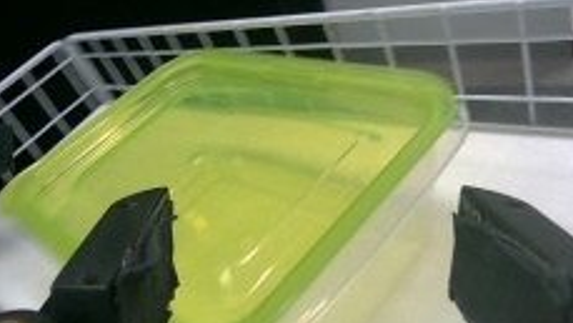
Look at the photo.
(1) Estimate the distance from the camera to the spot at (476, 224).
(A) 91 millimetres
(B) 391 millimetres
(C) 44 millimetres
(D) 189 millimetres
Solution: (A)
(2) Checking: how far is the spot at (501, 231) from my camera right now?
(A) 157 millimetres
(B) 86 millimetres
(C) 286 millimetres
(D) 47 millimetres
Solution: (B)
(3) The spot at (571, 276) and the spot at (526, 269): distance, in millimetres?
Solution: 8 millimetres
